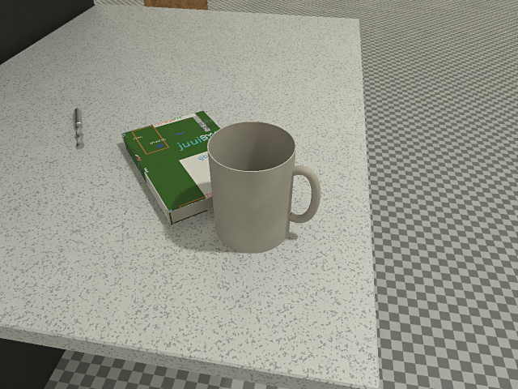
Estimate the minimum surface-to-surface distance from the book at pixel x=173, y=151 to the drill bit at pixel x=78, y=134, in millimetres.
57
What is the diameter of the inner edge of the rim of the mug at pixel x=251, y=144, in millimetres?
88
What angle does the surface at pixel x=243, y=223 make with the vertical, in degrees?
0
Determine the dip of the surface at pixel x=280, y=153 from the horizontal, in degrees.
90
